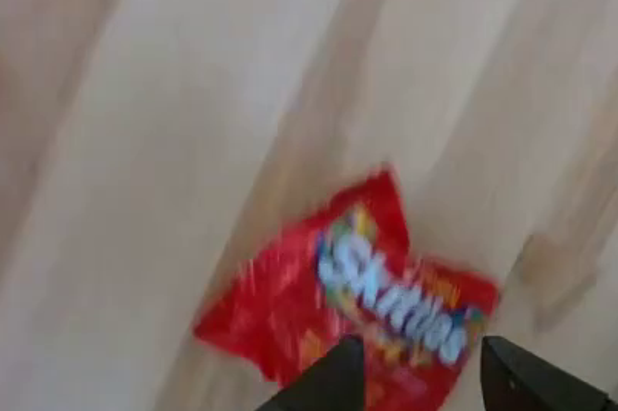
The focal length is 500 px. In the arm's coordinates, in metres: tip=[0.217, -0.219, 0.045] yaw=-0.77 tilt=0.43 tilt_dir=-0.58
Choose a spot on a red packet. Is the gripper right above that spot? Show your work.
Red packet: pixel (336, 282)
Going straight down, the gripper lands at: (367, 308)
Gap right in the picture ≈ -0.008 m
Gap up in the picture ≈ 0.007 m
Picture right, in the arm's axes = (cos(yaw), sin(yaw)) = (cos(-0.77), sin(-0.77)) = (0.718, -0.696)
Picture up, in the arm's axes = (-sin(yaw), cos(yaw)) = (0.696, 0.718)
Move = gap right × picture right + gap up × picture up = -0.008 × (0.718, -0.696) + 0.007 × (0.696, 0.718) = (-0.001, 0.011) m
Goal = tip + move = (0.217, -0.219) + (-0.001, 0.011) = (0.216, -0.208) m
Distance to move = √((-0.001)² + 0.011²) = 0.011 m
Lined up (within 0.02 m)? 0.011 < 0.02, so yes
